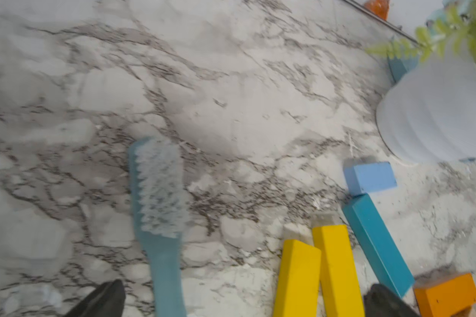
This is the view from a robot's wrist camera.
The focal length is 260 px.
**Question:** How far would my fingertips travel in a straight line to get to the light-blue block at (x=377, y=243)? Give it in cm. Round it. Spell it out.
**Answer:** twenty centimetres

**Question:** How far would my fingertips travel in a straight line to get to the white plastic flower pot at (x=442, y=118)? Give it in cm. Round it. Spell it out.
**Answer:** twenty-seven centimetres

